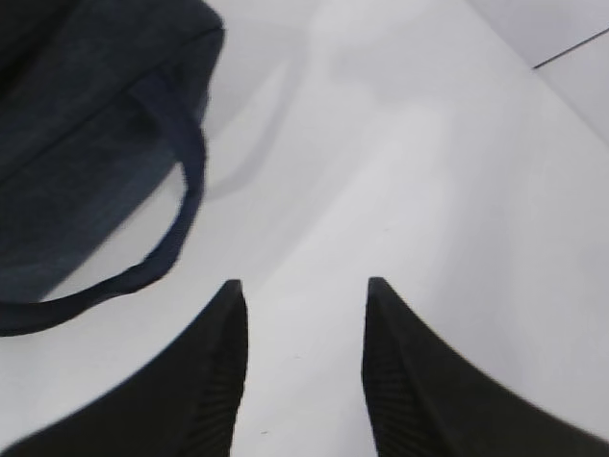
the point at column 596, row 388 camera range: 483 mm
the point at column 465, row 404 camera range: 69 mm
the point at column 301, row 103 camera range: 412 mm
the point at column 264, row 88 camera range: 402 mm
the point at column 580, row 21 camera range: 369 mm
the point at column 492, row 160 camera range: 465 mm
